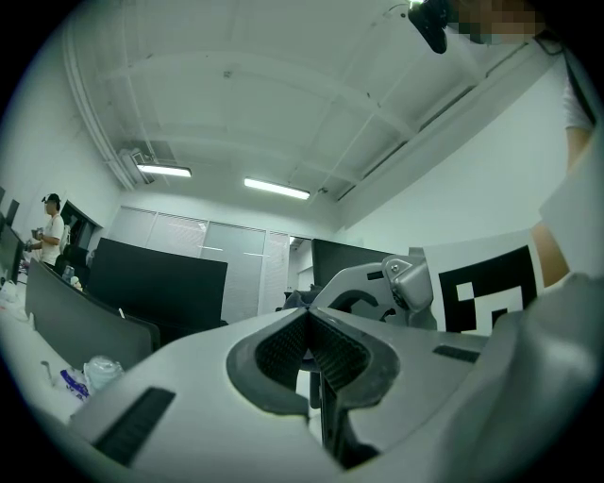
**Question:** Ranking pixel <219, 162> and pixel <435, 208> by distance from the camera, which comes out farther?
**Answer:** Checking pixel <219, 162> against pixel <435, 208>, the farther from the camera turns out to be pixel <219, 162>.

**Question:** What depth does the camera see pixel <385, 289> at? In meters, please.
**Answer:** Pixel <385, 289> has a depth from the camera of 0.11 m.

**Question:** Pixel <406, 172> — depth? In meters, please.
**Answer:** Along the camera's viewing axis, pixel <406, 172> is 1.98 m out.

